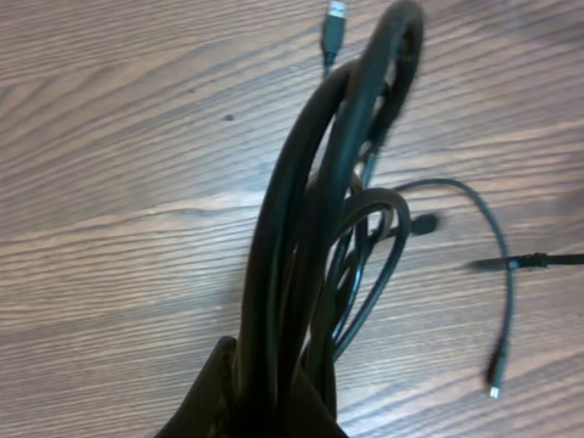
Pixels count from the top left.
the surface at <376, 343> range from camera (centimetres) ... 29.5
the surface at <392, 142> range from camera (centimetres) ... 30.6
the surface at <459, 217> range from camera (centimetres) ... 30.4
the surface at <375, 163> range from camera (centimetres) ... 30.4
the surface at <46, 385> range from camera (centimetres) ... 28.2
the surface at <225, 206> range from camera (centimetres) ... 29.7
